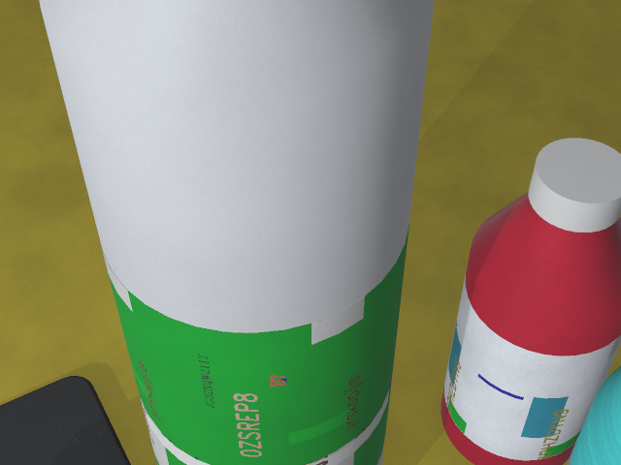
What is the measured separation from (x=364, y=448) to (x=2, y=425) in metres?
0.17

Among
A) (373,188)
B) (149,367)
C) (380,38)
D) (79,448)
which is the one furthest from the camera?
(79,448)

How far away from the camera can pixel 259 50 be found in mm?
171

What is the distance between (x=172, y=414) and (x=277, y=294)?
75 millimetres

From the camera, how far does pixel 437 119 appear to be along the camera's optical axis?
52.4 cm

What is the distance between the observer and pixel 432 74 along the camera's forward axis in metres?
0.55

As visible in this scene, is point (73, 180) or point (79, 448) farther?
point (73, 180)

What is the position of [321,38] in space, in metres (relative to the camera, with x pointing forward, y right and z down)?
(0.173, 0.002, -0.037)

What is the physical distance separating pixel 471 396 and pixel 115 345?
166 mm

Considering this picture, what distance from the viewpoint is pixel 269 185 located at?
0.19 m

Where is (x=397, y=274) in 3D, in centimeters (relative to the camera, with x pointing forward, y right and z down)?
(25.2, 2.4, 1.2)

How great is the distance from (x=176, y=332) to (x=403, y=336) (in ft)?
0.66

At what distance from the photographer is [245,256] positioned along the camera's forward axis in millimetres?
208

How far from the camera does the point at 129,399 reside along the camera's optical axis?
397mm

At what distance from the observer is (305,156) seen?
18.9cm

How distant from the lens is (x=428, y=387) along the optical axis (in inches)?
15.78

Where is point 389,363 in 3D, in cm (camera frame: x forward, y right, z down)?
(28.8, 2.5, 4.2)

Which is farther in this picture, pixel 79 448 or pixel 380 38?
pixel 79 448

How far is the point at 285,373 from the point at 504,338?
10.0 centimetres

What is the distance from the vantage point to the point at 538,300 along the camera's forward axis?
296mm

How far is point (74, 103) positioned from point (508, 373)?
0.19 m

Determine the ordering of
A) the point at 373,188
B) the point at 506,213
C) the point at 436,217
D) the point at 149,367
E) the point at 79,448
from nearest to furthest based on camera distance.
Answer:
the point at 373,188, the point at 149,367, the point at 506,213, the point at 79,448, the point at 436,217

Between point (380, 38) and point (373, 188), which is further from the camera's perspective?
point (373, 188)
